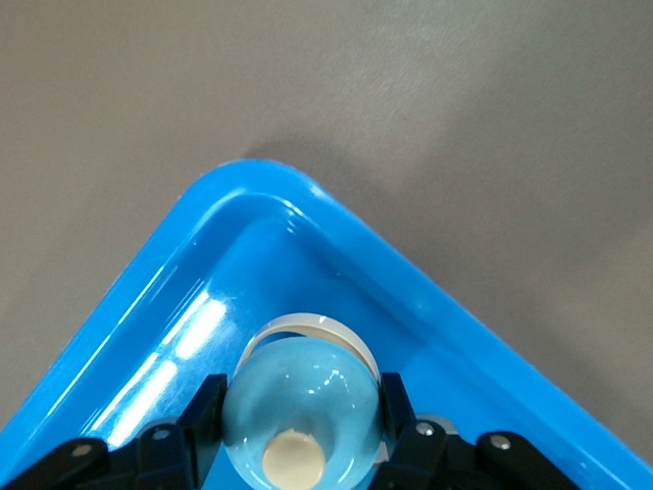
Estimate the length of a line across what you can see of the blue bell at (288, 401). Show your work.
Physical span ~ 5.3 cm
Endpoints: (224, 401), (380, 401)
Apparent span = 380 - 224 = 156 px
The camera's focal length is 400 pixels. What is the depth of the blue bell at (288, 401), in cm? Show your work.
Distance = focal length * physical span / apparent span = 400 * 5.3 / 156 = 13.6 cm
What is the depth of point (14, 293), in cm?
19.7
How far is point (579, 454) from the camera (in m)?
0.168
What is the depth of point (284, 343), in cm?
13.9
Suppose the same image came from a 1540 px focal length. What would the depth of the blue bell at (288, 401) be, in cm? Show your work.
Distance = focal length * physical span / apparent span = 1540 * 5.3 / 156 = 52.3 cm
